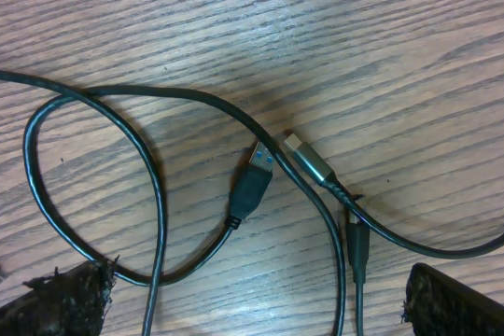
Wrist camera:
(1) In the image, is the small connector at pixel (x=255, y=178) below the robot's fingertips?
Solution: No.
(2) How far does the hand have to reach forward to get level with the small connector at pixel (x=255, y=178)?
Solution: 65 mm along the approach axis.
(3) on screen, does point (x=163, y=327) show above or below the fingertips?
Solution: Point (x=163, y=327) appears below the fingertips in the frame.
